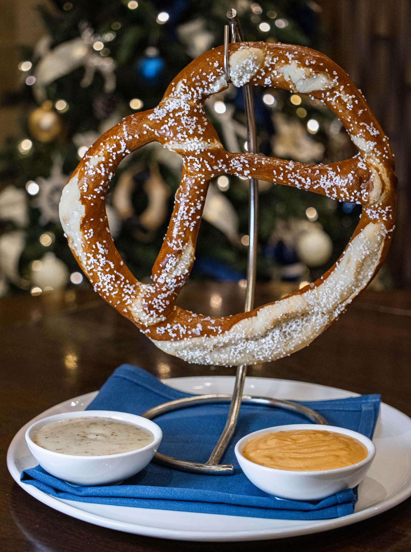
[request] Give me the depth of the metal pretzel stand. Report lengths in millimeters. No need to be exact. Digits only.
[reply] 776
[request] How far away does the dip bowl with speckles located at 95,463 sit from the point where this was shot? Report lengths in millimeters. No need to be exact. Digits only.
[reply] 594
[request] Compute the depth of the vertical metal rod in camera coordinates. Report lengths in millimeters. No need to be exact. Digits only.
[reply] 761
[request] Please report the distance between the lens and the pretzel knot. Report lengths in millimeters. No need to be exact. Digits only.
[reply] 661
